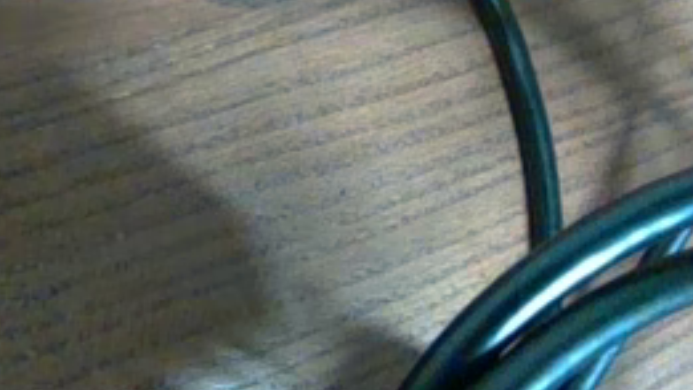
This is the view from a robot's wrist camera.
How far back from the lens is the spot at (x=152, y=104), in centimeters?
11.6 centimeters

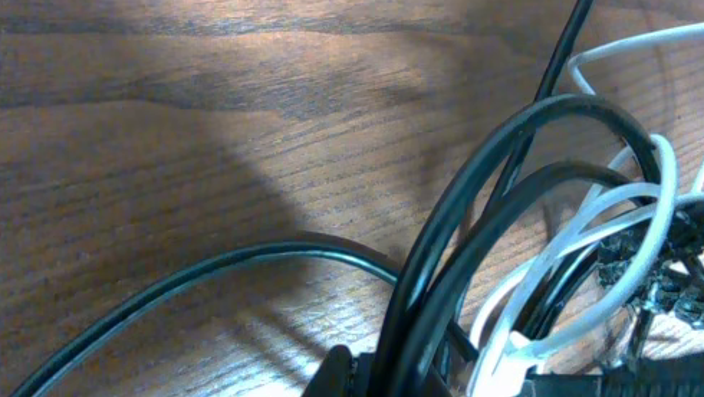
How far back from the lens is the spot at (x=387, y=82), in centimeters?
13.3 centimeters

